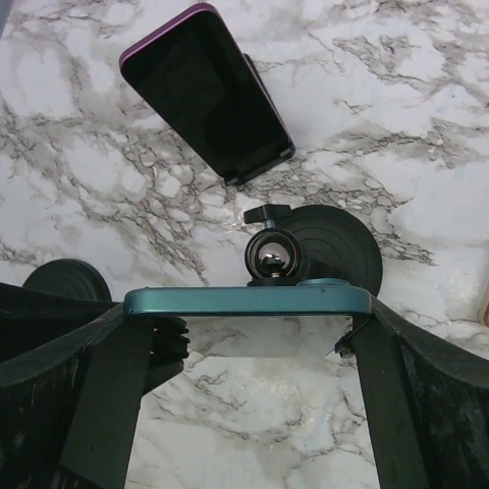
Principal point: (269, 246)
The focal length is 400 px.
Prompt: Estimate where the purple-edged phone is relative to the camera in 3D, returning x, y, z in mm with axes x right, y down, z forward.
Response: (-52, -115, 257)

